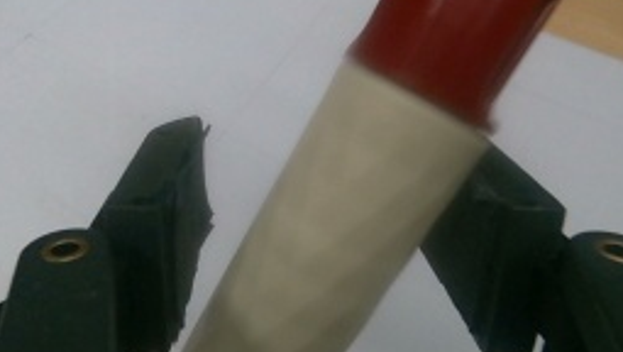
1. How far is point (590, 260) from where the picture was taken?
7.1 centimeters
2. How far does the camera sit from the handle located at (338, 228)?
8.0 centimeters
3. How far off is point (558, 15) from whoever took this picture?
33.6 centimeters
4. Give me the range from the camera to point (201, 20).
27.9 centimeters
